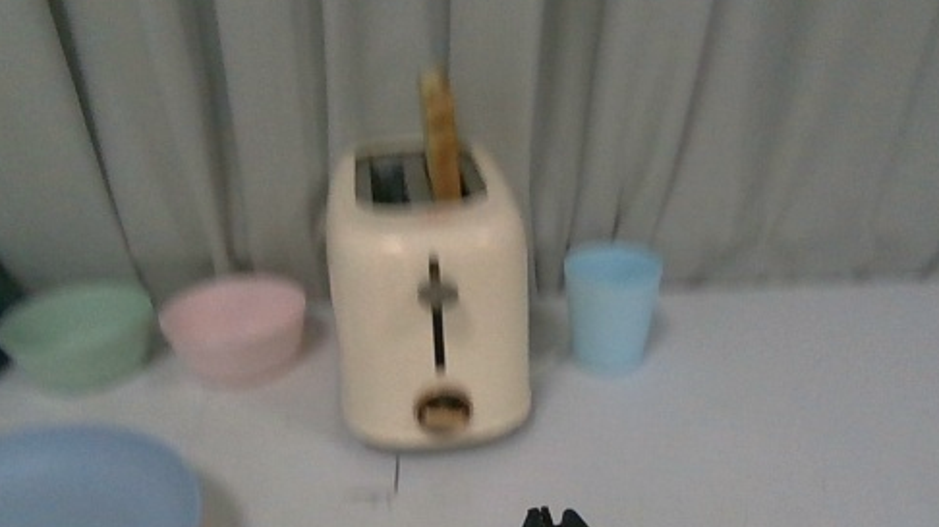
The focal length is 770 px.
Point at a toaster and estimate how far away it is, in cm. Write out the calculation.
Location: (426, 273)
Edge pixels: (332, 300), (527, 288)
Apparent size = sqrt((527 - 332)^2 + (300 - 288)^2) = 195 px
True size ≈ 12.3 cm
Depth = focal length * true size / apparent size = 770 * 12.3 / 195 = 48.6 cm
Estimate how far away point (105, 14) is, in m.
0.573
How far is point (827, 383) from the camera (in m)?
0.598
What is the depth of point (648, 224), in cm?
67.7
